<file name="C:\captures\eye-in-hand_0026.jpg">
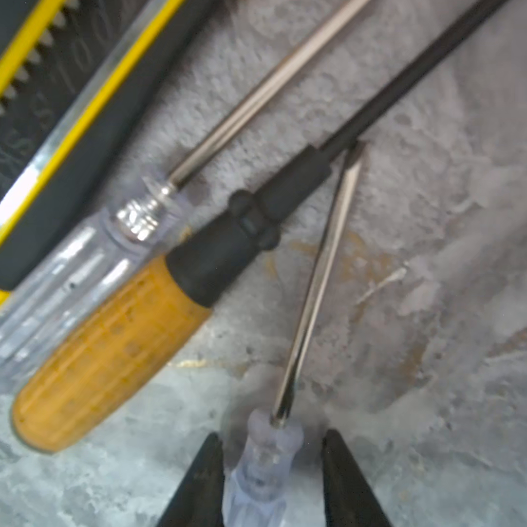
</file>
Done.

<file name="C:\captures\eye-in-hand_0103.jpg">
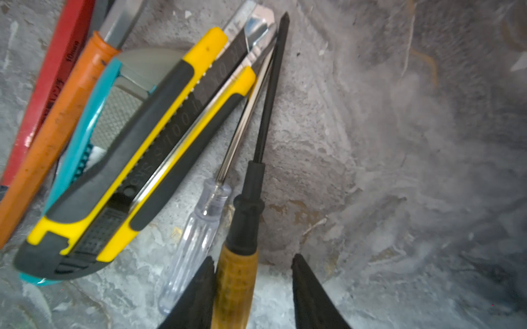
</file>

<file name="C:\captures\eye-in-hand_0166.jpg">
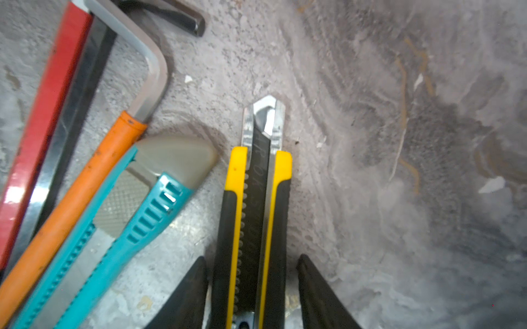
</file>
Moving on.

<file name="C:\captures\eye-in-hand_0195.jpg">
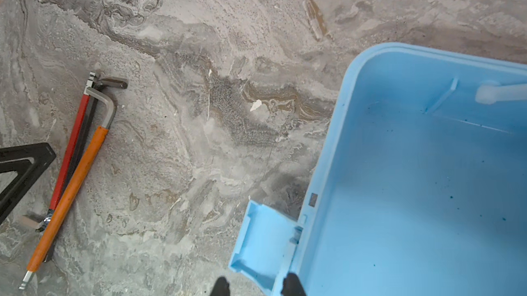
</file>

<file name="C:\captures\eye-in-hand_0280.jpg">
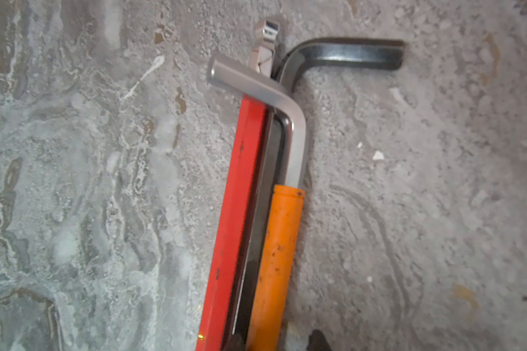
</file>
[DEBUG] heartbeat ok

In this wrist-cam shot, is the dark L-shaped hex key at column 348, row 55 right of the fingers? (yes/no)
Yes.
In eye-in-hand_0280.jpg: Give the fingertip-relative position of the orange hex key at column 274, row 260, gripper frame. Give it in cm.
right: 0.1 / up: 2.7 / forward: 1.2
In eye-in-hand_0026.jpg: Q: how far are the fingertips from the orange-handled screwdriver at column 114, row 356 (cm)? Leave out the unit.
5.0
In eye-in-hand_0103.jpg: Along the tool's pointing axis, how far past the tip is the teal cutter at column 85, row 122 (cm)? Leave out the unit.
2.3
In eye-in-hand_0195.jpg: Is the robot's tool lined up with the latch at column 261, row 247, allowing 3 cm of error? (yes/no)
No.
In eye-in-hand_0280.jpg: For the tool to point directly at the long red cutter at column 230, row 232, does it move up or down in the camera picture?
up
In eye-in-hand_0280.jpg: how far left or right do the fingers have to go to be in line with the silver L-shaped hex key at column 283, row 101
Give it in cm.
right: 0.5
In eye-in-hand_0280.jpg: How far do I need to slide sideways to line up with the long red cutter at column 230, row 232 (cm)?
left: 1.5
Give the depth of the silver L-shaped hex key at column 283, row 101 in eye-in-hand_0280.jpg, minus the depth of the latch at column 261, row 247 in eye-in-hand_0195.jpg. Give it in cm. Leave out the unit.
-9.7
